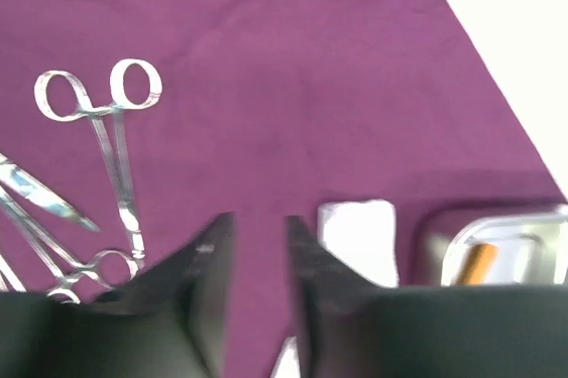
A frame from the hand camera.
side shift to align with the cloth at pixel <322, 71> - Right by 3.7 centimetres.
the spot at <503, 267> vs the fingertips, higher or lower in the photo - Lower.
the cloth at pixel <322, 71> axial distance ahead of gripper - 13.1 centimetres.
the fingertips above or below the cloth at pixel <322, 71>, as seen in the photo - Below.
